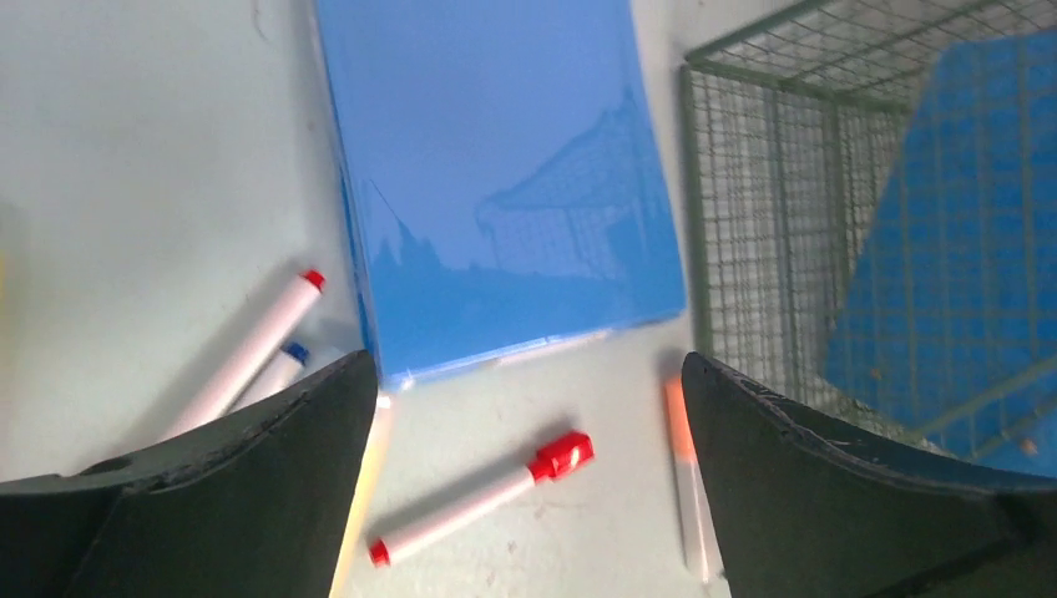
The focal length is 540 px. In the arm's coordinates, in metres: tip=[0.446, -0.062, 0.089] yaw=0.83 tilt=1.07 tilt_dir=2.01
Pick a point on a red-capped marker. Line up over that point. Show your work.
Red-capped marker: pixel (566, 454)
Where the gripper would land: (437, 358)
Gap right in the picture: about 0.068 m
Gap up in the picture: about -0.045 m
Picture right, in the arm's axes = (cos(yaw), sin(yaw)) = (cos(0.83), sin(0.83)) = (0.675, 0.738)
Picture up, in the arm's axes = (-sin(yaw), cos(yaw)) = (-0.738, 0.675)
Move = gap right * picture right + gap up * picture up = 0.068 * (0.675, 0.738) + (-0.045) * (-0.738, 0.675) = (0.079, 0.020) m
Target = tip + move = (0.446, -0.062) + (0.079, 0.020) = (0.525, -0.042) m
Distance to move = sqrt(0.079^2 + 0.020^2) = 0.081 m
Already lined up (within 0.02 m)? 0.081 >= 0.02, so no
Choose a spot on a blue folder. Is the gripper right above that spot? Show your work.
Blue folder: pixel (511, 231)
Where the gripper would land: (437, 358)
Gap right in the picture: about 0.031 m
Gap up in the picture: about 0.050 m
Picture right, in the arm's axes = (cos(yaw), sin(yaw)) = (cos(0.83), sin(0.83)) = (0.675, 0.738)
Picture up, in the arm's axes = (-sin(yaw), cos(yaw)) = (-0.738, 0.675)
Move = gap right * picture right + gap up * picture up = 0.031 * (0.675, 0.738) + 0.050 * (-0.738, 0.675) = (-0.016, 0.057) m
Target = tip + move = (0.446, -0.062) + (-0.016, 0.057) = (0.430, -0.005) m
Distance to move = sqrt((-0.016)^2 + 0.057^2) = 0.059 m
Lined up (within 0.02 m)? 0.059 >= 0.02, so no
